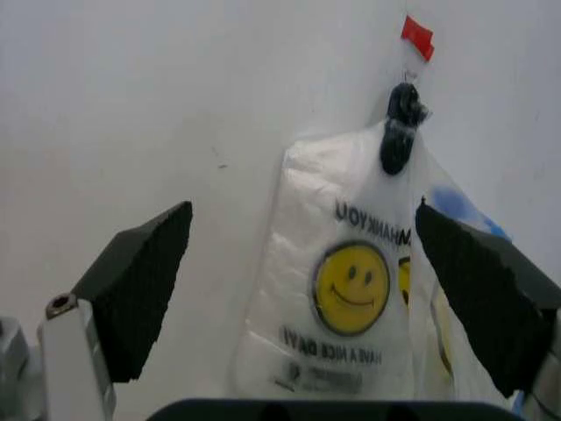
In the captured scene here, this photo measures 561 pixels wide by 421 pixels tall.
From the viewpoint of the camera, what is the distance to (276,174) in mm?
440

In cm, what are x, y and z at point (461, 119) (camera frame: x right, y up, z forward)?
(31.1, 11.6, 47.8)

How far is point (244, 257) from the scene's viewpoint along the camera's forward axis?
0.456 metres

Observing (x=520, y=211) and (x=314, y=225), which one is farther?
(x=520, y=211)

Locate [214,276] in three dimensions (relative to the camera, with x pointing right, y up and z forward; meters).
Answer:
(-0.101, -0.078, 0.453)

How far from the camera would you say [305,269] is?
1.380ft

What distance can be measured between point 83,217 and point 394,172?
1.507 ft

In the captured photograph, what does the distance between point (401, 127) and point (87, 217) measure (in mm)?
467

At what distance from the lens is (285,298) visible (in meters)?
0.424

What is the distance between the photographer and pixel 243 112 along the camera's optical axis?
414mm

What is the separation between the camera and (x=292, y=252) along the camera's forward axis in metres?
0.425

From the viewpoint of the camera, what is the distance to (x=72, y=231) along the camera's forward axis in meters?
0.402

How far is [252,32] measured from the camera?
393mm

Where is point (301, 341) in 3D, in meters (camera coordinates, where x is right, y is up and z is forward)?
(0.034, -0.144, 0.420)

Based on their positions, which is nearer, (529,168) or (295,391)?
(295,391)

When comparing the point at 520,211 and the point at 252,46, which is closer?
the point at 252,46

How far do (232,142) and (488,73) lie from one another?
17.02 inches

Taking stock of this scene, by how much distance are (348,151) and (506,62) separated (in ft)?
1.002

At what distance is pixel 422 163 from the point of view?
0.469m

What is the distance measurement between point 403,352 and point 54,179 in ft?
1.958

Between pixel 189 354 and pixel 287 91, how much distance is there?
0.353 metres
